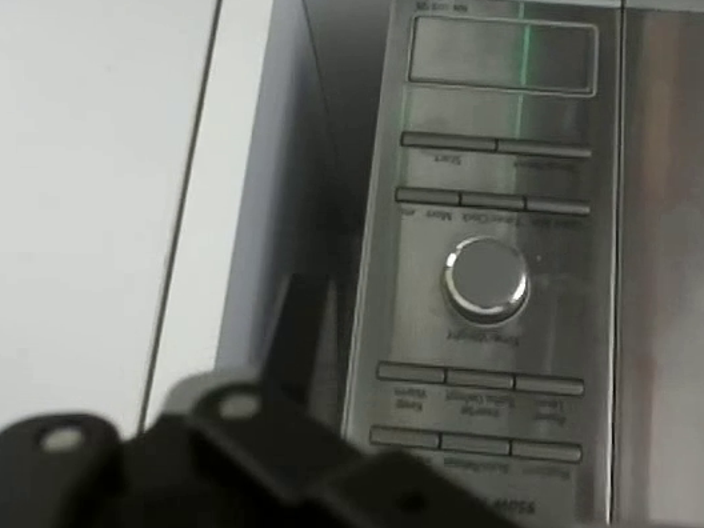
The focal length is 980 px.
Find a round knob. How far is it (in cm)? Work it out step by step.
Position in the image: (487, 283)
Opposite edges: (477, 238), (494, 321)
Span in the image = √((494 - 477)² + (321 - 238)²) = 85 px
Real span ≈ 2.8 cm
Distance = focal length · real span / span in the image = 980 · 2.8 / 85 = 32.3 cm
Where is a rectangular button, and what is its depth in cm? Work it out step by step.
Position in the image: (528, 450)
Opposite edges: (511, 448), (581, 454)
Span in the image = √((581 - 511)² + (454 - 448)²) = 70 px
Real span ≈ 2.2 cm
Distance = focal length · real span / span in the image = 980 · 2.2 / 70 = 30.8 cm
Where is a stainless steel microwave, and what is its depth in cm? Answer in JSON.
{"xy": [664, 160], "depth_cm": 34.2}
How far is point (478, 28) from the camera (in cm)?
36.4
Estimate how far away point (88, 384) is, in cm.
30.8
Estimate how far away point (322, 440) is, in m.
0.109
